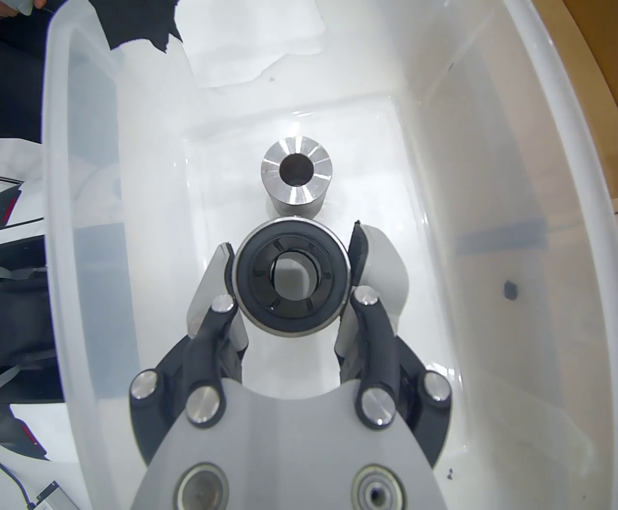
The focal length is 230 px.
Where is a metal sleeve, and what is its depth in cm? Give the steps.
Position in the image: (297, 200)
Endpoints: (260, 172), (331, 179)
Size in the image = sqrt((331 - 260)^2 + (179 - 172)^2) = 71 px
Actual size ≈ 3.7 cm
Depth = focal length * actual size / size in the image = 230 * 3.7 / 71 = 12.0 cm
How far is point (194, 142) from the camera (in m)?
0.17
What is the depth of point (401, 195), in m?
0.17
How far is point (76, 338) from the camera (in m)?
0.07
